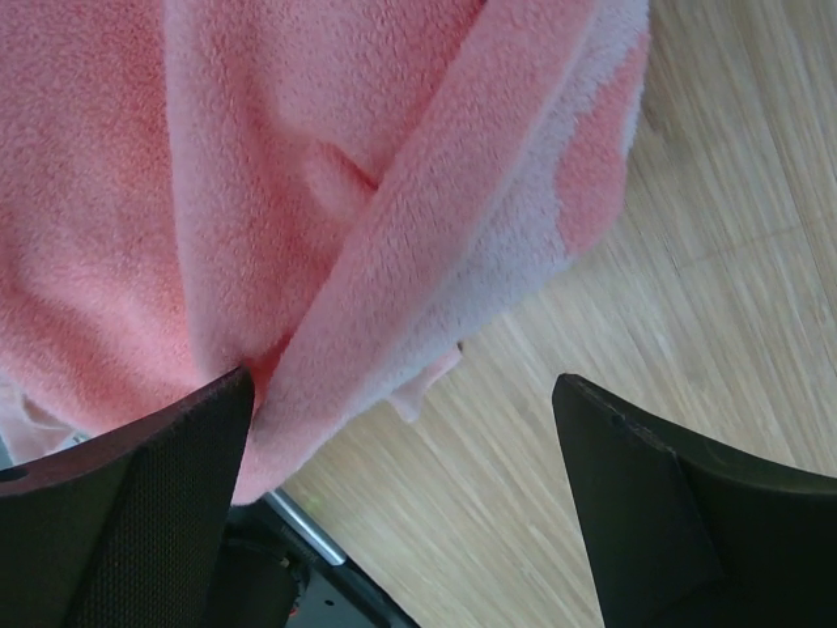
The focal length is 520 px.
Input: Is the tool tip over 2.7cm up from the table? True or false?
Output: true
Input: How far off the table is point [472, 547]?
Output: about 0.0cm
